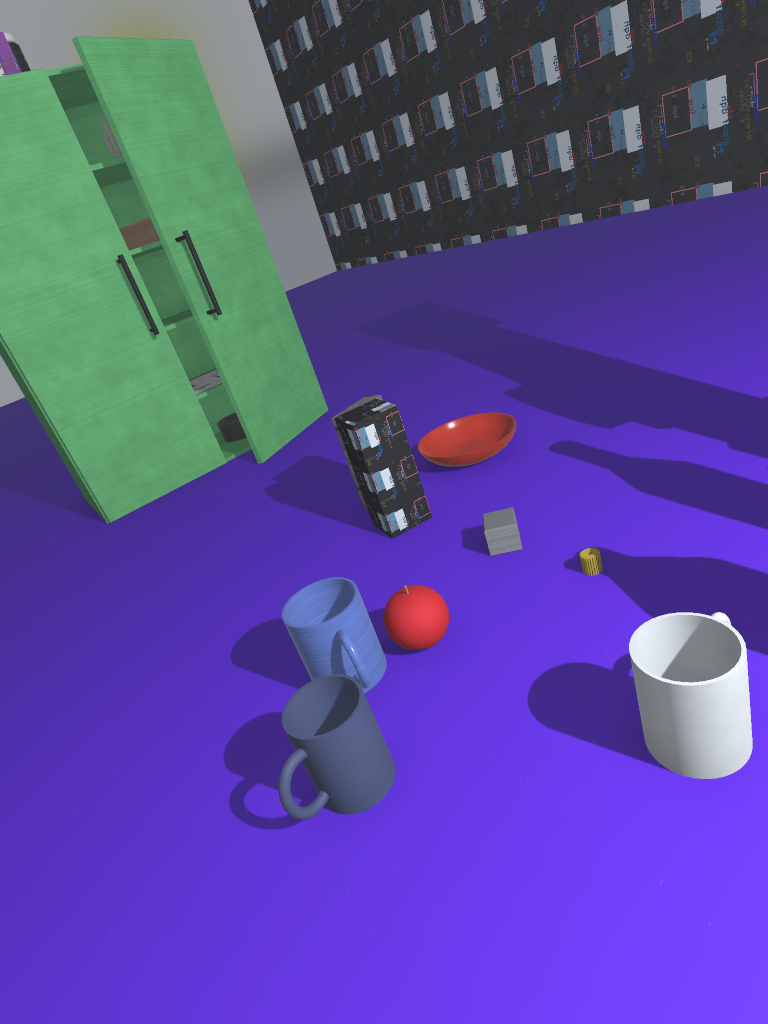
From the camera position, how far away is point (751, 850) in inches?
16.58

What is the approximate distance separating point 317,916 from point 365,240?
16.527 feet

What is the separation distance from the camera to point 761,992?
355 millimetres

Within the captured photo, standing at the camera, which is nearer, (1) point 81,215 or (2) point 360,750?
(2) point 360,750

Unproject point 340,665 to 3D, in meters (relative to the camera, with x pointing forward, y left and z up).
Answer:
(0.650, 0.045, -0.160)

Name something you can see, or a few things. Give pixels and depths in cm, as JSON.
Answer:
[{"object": "mug", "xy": [335, 632], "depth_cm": 63.4}]

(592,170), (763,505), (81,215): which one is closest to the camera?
(763,505)

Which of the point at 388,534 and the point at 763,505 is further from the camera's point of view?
the point at 388,534

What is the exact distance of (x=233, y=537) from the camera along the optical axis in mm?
1139

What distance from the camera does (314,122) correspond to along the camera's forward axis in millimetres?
4665

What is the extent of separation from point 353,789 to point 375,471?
1.559ft

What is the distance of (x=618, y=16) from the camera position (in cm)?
270.2

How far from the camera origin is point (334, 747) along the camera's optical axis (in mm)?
508

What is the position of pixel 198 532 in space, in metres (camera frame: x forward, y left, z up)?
(1.211, 0.359, -0.040)

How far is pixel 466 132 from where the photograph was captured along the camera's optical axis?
3628 mm

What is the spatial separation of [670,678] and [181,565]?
83.3 cm

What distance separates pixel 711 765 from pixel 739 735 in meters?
0.03

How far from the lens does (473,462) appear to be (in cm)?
106.1
